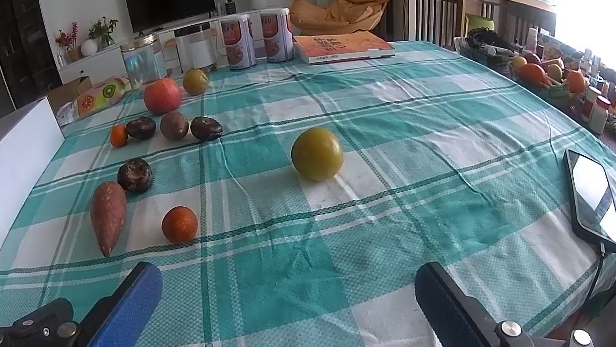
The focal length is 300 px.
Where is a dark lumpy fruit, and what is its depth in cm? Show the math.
Pixel: (205, 129)
Edge pixels: (190, 128), (222, 128)
Span in the image = 222 - 190 = 32 px
Real span: about 4.2 cm
Distance = focal length * real span / span in the image = 300 * 4.2 / 32 = 39.4 cm
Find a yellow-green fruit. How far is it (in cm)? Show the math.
Pixel: (316, 153)
Edge pixels: (299, 136), (336, 173)
Span in the image = sqrt((336 - 299)^2 + (173 - 136)^2) = 52 px
Real span: about 4.9 cm
Distance = focal length * real span / span in the image = 300 * 4.9 / 52 = 28.3 cm
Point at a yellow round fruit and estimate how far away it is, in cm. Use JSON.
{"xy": [194, 83], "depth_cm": 50.8}
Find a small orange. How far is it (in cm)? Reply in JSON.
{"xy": [178, 226], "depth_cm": 23.3}
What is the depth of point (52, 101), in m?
2.148
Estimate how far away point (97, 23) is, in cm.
224.3
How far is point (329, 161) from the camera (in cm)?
27.4
